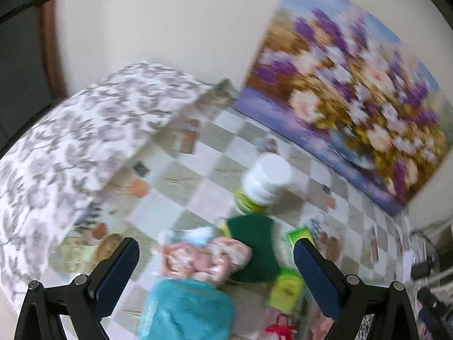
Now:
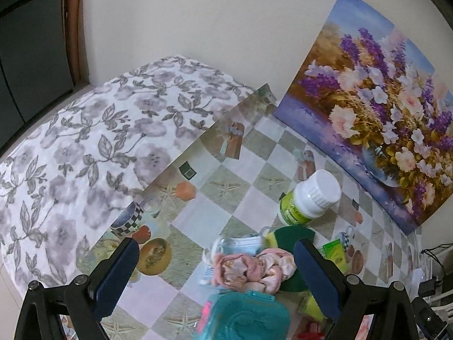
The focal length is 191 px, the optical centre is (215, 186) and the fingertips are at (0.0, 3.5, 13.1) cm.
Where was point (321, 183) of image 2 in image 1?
[267, 168]
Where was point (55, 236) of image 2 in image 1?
[32, 238]
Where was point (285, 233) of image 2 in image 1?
[239, 222]
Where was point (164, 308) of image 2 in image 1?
[123, 300]
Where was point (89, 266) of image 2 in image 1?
[57, 262]
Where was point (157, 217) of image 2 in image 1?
[114, 214]
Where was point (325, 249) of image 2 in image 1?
[288, 237]
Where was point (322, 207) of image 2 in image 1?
[273, 192]
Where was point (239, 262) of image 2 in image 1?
[183, 252]
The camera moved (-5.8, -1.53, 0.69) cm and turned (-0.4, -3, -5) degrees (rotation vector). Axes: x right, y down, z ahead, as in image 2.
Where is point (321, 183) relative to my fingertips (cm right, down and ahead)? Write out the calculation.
In image 1: (267, 168)
Lens distortion: too large to triangulate
Depth by eye ≈ 21.2 cm
Right of the camera ≈ 13.3 cm
Down from the camera ≈ -0.3 cm
From the fingertips = (right, down, depth) − fingertips = (13.3, -0.3, 21.2) − (0.0, 3.5, 13.1) = (13.3, -3.8, 8.1) cm
If I closed now, would that point be between the fingertips? no
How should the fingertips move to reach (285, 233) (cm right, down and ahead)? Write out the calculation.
In image 1: (239, 222)
Lens distortion: too large to triangulate
Depth by eye ≈ 25.0 cm
Right of the camera ≈ 9.9 cm
Down from the camera ≈ 6.7 cm
From the fingertips = (right, down, depth) − fingertips = (9.9, 6.7, 25.0) − (0.0, 3.5, 13.1) = (9.9, 3.2, 11.9) cm
If I closed now, would that point be between the fingertips? no
